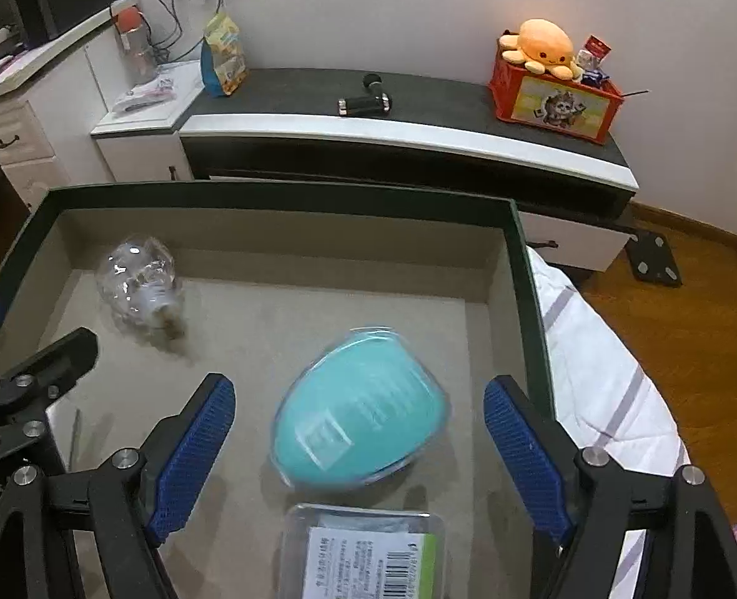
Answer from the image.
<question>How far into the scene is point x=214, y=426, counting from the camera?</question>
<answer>About 97 mm.</answer>
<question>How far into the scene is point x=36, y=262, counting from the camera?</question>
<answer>About 171 mm.</answer>
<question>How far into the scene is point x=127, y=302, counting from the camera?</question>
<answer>About 176 mm.</answer>
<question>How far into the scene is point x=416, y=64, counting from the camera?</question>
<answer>About 952 mm.</answer>
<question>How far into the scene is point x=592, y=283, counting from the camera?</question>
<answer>About 1084 mm.</answer>
